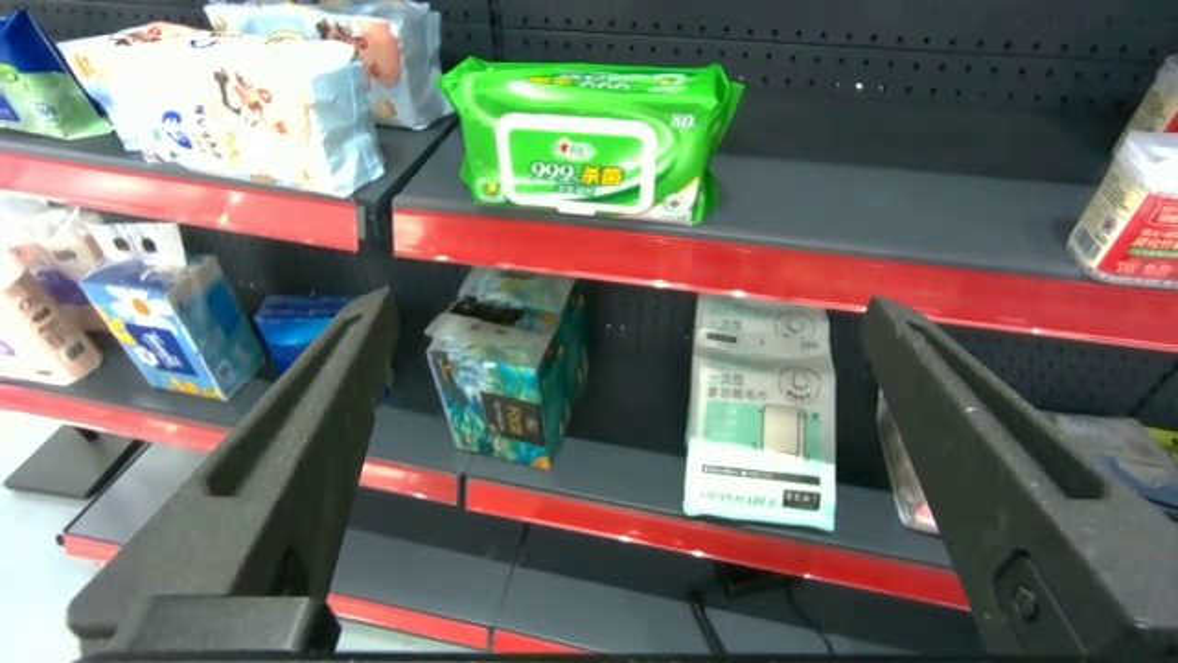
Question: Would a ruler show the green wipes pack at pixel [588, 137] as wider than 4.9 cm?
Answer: Yep

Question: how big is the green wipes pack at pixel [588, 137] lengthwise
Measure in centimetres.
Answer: About 18.1 cm

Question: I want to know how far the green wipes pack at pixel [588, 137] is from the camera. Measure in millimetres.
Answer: About 416 mm

